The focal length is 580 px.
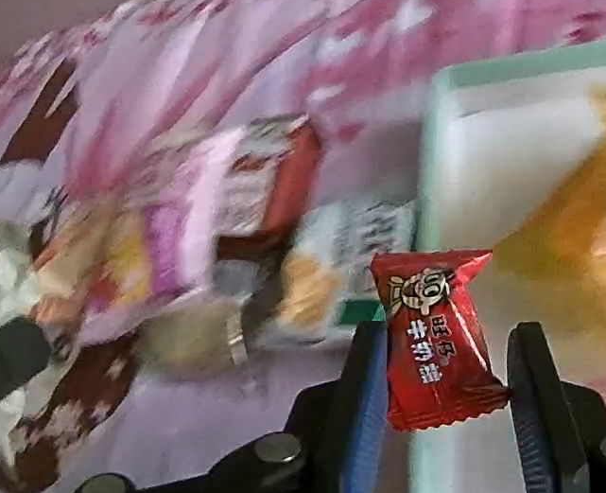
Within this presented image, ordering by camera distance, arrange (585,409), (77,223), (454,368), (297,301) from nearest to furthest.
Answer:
(585,409) < (454,368) < (297,301) < (77,223)

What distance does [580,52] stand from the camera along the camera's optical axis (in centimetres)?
21.4

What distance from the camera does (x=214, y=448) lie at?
238 mm

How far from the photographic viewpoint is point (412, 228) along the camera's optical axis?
0.212 metres

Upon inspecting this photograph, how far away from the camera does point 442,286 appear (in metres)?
0.116

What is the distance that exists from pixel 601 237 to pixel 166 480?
20.3 cm

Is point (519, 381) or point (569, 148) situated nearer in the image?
point (519, 381)

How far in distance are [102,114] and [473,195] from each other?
0.897 ft

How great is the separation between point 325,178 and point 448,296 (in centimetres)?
16.9

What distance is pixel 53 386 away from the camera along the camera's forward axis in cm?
29.8

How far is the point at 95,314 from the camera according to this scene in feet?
0.755

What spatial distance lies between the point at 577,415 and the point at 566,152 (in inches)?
6.51

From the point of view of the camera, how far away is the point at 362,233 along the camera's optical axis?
0.725 ft

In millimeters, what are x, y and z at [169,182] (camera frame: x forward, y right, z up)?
(239, -57, 26)

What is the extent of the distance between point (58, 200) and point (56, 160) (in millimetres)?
38

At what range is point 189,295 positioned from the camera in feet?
0.715

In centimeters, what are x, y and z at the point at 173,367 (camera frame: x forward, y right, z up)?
(24.8, -5.8, -5.3)

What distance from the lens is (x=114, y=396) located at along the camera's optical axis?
27.5cm

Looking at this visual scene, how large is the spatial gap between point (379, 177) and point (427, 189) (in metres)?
0.053

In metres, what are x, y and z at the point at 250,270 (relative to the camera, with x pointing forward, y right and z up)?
(0.254, -0.023, -0.010)

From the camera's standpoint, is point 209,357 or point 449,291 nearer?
point 449,291

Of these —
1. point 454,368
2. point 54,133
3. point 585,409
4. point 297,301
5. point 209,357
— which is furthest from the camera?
point 54,133

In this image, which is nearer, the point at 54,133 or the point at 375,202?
the point at 375,202
